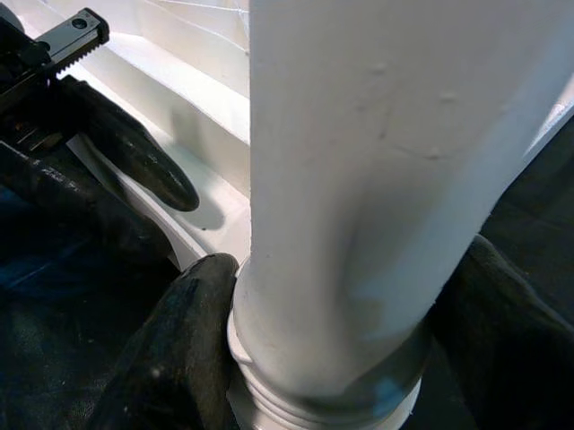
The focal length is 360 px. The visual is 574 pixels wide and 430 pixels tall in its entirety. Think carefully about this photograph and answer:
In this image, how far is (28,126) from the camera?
0.135 meters

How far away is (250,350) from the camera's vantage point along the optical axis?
6.9 cm

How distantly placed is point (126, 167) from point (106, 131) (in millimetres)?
18

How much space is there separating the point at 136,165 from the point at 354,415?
128 millimetres

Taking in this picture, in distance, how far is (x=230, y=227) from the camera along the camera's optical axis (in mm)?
177

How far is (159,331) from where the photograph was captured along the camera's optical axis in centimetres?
6.2

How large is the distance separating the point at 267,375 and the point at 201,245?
0.351 feet

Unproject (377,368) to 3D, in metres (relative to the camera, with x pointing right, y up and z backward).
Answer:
(0.017, -0.029, -0.067)

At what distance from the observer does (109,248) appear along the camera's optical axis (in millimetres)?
133

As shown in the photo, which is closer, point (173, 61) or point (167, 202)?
point (167, 202)

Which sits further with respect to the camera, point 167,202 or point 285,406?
point 167,202

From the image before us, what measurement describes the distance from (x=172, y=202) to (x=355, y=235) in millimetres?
115

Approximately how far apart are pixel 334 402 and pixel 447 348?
0.92 inches

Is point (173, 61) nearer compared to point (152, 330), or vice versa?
point (152, 330)

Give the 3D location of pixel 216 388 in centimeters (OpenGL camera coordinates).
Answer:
(-1.2, -3.2, -6.5)

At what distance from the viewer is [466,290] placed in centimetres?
6.5

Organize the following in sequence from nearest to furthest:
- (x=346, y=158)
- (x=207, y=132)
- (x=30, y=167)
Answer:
(x=346, y=158)
(x=30, y=167)
(x=207, y=132)

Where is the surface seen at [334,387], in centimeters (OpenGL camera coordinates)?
(0.9, -3.2, -6.7)

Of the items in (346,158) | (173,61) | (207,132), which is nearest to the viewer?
(346,158)

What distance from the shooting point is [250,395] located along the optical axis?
73mm

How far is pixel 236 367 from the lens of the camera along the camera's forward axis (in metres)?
0.073

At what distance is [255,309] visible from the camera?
0.067 m

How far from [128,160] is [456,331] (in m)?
0.140
